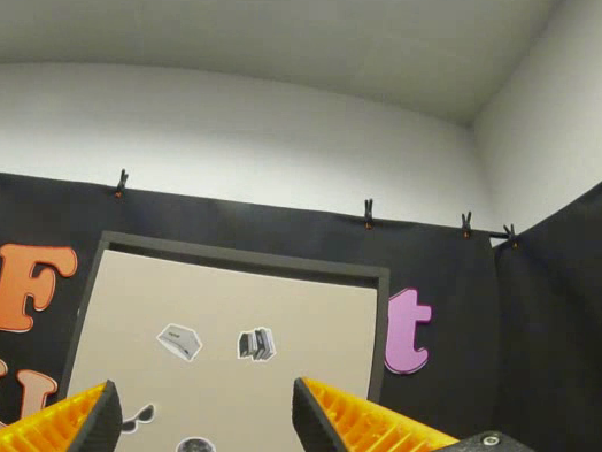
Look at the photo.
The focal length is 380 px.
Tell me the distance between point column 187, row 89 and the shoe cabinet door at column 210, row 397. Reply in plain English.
That's roughly 1.97m.
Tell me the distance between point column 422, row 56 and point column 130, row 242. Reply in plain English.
That's roughly 1.97m.
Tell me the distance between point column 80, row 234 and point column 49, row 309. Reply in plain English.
That's roughly 0.28m.
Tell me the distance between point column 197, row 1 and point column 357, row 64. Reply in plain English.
That's roughly 0.95m.
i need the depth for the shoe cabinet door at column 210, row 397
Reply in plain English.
Roughly 0.40m from the viewpoint.
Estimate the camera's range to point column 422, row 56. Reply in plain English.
I'd say 1.83m.
